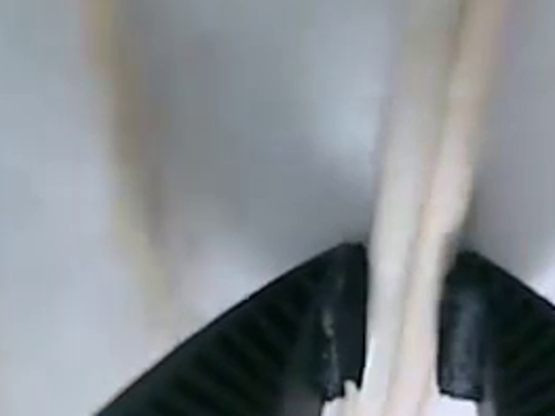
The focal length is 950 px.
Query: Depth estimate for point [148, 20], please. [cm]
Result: Estimated at 11.8 cm.
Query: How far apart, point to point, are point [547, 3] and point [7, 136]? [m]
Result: The distance is about 0.070 m.
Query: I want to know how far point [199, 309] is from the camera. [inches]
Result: Approximately 5.5 in.
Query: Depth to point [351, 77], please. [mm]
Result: It's about 118 mm away.
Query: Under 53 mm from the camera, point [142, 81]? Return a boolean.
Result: false
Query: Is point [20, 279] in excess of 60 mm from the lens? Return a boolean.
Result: true
